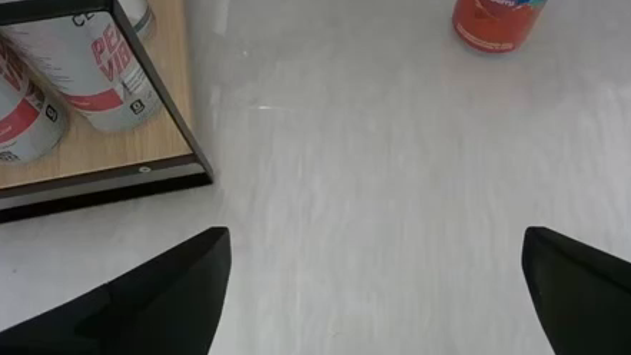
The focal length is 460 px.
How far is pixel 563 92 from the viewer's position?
0.364 m

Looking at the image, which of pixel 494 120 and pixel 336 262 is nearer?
pixel 336 262

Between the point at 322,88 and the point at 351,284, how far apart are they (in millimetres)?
157

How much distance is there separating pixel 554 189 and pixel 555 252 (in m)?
0.272

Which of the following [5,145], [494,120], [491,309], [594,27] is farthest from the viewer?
[594,27]

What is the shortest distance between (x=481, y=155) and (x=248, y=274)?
19.0 centimetres

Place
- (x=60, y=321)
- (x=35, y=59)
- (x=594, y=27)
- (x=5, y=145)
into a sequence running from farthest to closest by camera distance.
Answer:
(x=594, y=27)
(x=5, y=145)
(x=35, y=59)
(x=60, y=321)

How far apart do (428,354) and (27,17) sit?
27.3cm

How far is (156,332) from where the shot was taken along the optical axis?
73 millimetres

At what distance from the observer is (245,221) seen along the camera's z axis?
1.078 feet

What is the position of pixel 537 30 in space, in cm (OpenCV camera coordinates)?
(19.2, -12.7, 38.9)

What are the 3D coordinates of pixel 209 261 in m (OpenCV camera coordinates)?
(-0.021, 0.016, 0.093)

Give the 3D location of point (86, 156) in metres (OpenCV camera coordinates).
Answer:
(-0.146, -0.013, 0.300)

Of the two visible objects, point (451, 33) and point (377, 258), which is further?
point (451, 33)

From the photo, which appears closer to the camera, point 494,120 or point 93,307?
point 93,307

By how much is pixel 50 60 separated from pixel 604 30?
1.376 ft

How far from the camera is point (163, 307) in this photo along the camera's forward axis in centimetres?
7.5

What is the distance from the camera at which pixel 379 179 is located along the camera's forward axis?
0.338 metres

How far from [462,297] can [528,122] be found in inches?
5.84

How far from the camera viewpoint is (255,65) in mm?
382

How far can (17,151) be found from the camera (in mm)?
283

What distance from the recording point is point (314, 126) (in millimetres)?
358

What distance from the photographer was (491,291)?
30.4 centimetres
